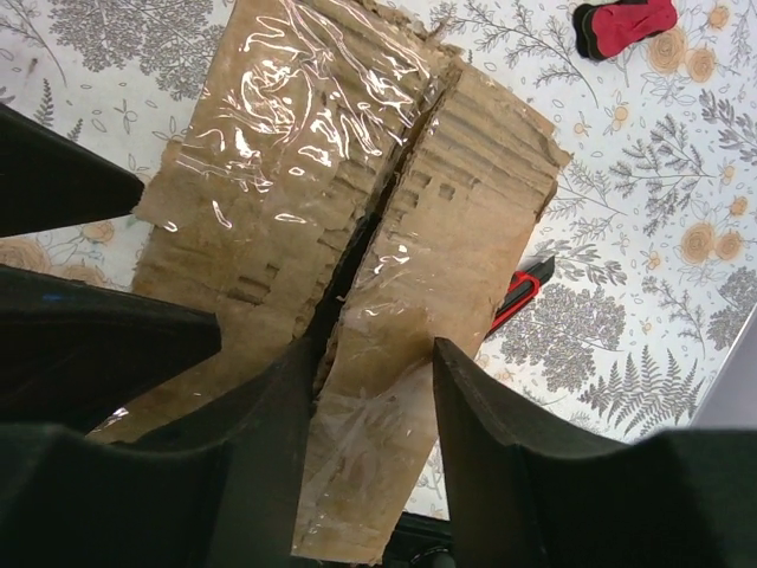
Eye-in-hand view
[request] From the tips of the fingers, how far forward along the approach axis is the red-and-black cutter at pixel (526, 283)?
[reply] 0.175m.
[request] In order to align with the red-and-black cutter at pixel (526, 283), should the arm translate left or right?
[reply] Right.
